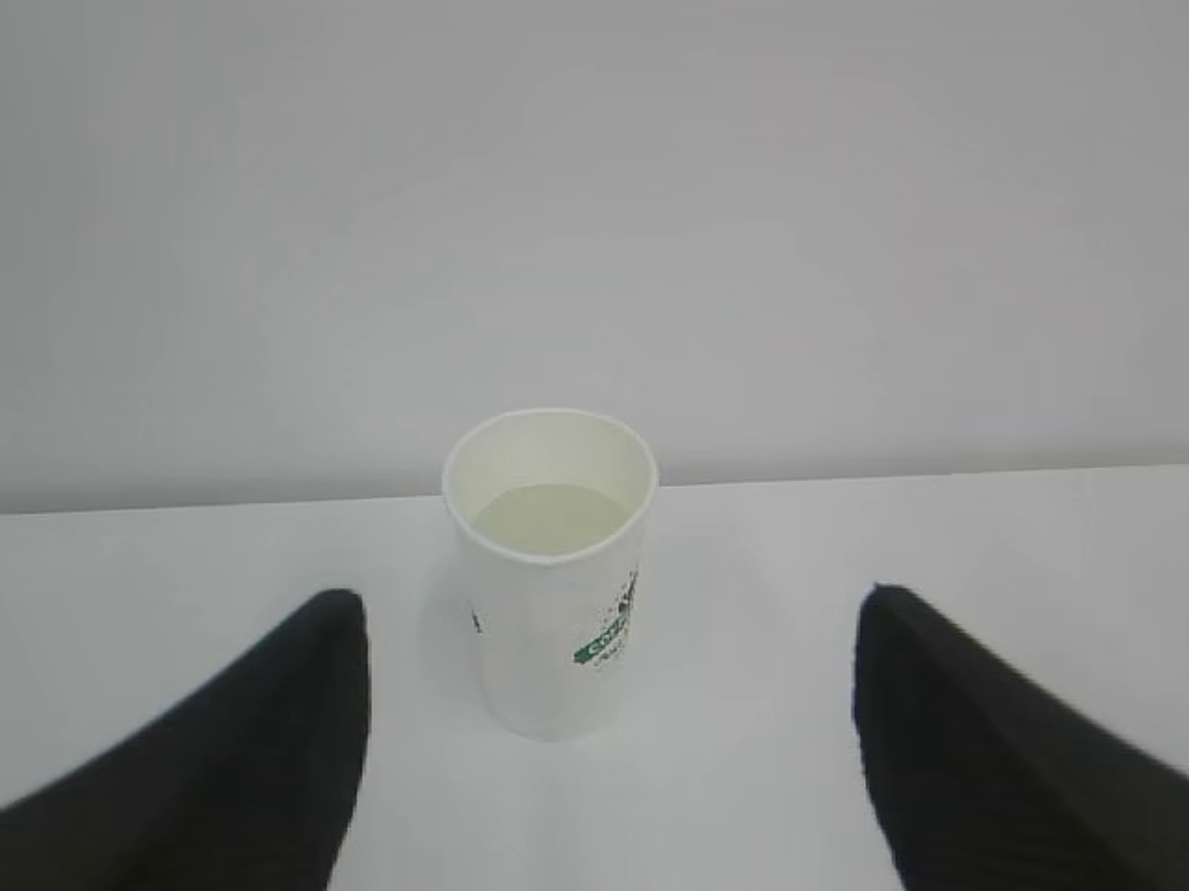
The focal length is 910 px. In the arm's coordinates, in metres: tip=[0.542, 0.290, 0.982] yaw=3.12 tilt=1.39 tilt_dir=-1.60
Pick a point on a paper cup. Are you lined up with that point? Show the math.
Paper cup: at (552, 567)
Spot straight below the gripper: below the picture
Gap right in the picture: about -0.013 m
Gap up in the picture: about 0.144 m
Picture right, in the arm's axes = (cos(yaw), sin(yaw)) = (cos(3.12), sin(3.12)) = (-1.000, 0.022)
Picture up, in the arm's axes = (-sin(yaw), cos(yaw)) = (-0.022, -1.000)
Move = gap right * picture right + gap up * picture up = -0.013 * (-1.000, 0.022) + 0.144 * (-0.022, -1.000) = (0.010, -0.144) m
Goal = tip + move = (0.542, 0.290) + (0.010, -0.144) = (0.552, 0.146) m
Length of the move = sqrt(0.010^2 + (-0.144)^2) = 0.144 m
Lined up (within 0.02 m)? 0.144 >= 0.02, so no
